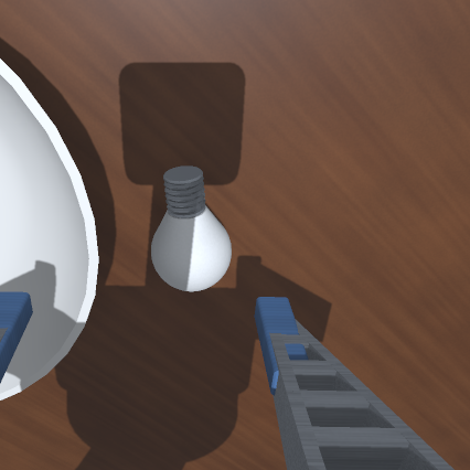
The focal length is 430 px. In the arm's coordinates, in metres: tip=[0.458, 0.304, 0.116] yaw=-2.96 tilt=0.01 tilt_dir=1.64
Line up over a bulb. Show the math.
Bulb: at (189, 235)
Going straight down, the gripper lands at: (153, 224)
Error right in the image ≈ 0.013 m
Error up in the image ≈ 0.011 m (measured in the arm's xy plane; from this camera angle, the point appears below the landing spot)
Image right, in the arm's axes = (cos(yaw), sin(yaw)) = (cos(-2.96), sin(-2.96)) = (-0.984, -0.181)
Image up, in the arm's axes = (-sin(yaw), cos(yaw)) = (0.181, -0.984)
Move = error right × image right + error up × image up = 0.013 × (-0.984, -0.181) + 0.011 × (0.181, -0.984) = (-0.011, -0.013) m
Target = tip + move = (0.458, 0.304) + (-0.011, -0.013) = (0.447, 0.291) m
Length of the move = √((-0.011)² + (-0.013)²) = 0.017 m
Lined up already (within 0.02 m)? 0.017 < 0.02, so yes
